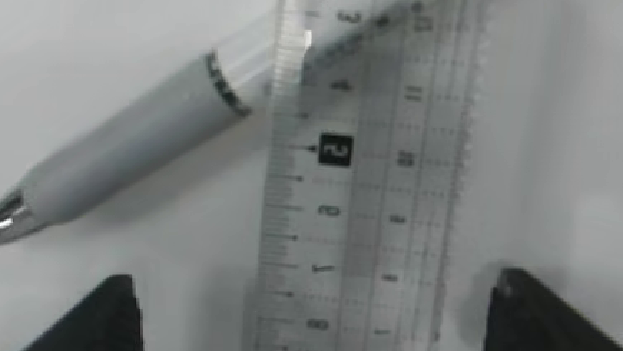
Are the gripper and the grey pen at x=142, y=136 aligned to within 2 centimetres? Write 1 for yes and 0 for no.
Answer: 0
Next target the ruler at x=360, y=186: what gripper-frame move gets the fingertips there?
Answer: right 0.8 centimetres, up 2.2 centimetres, back 0.4 centimetres
